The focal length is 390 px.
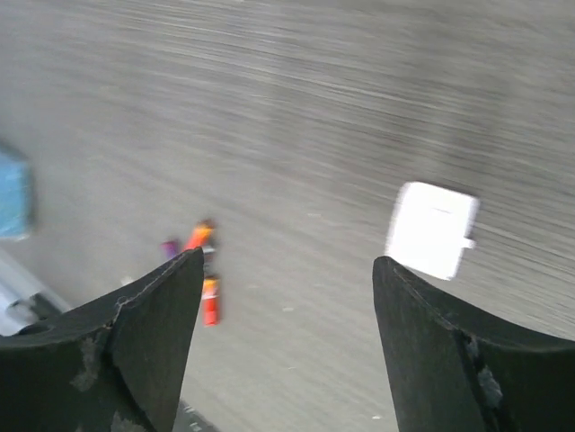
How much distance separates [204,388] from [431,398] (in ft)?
1.071

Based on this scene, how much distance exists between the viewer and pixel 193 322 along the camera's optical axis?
0.136 metres

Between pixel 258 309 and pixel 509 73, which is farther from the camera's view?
pixel 258 309

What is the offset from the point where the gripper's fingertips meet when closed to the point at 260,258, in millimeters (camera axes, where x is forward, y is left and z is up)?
(136, 19, -14)

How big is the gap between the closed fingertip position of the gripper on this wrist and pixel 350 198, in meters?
0.097

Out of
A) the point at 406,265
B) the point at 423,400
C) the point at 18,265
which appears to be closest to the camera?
the point at 423,400

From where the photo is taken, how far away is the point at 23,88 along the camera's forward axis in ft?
1.353

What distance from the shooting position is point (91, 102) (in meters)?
0.352

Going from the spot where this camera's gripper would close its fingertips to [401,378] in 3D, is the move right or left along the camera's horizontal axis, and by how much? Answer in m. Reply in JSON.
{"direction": "right", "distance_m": 0.033}

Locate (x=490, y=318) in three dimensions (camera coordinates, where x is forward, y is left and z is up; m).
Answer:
(0.086, -0.046, -0.023)

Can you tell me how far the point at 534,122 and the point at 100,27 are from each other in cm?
32.5

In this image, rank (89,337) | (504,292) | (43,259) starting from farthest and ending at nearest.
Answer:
(43,259) > (504,292) > (89,337)

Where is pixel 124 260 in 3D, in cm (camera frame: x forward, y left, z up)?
(38.7, 16.2, -4.4)

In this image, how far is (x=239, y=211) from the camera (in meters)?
0.286

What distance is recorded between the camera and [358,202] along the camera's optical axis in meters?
0.231

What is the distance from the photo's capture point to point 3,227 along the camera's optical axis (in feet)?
1.500

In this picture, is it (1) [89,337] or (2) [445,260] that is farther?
(2) [445,260]

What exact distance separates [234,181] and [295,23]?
0.112m

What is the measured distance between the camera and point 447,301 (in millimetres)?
96

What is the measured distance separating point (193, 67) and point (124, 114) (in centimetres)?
9.2

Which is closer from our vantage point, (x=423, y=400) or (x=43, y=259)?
(x=423, y=400)

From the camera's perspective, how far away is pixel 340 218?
9.47 inches

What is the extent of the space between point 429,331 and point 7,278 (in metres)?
0.655

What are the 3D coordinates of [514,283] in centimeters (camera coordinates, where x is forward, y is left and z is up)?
(19.4, -11.5, -3.4)

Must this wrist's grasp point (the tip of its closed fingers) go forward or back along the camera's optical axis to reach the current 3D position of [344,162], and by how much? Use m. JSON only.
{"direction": "forward", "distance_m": 0.080}

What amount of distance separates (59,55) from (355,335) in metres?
0.358

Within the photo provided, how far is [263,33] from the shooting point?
238 mm
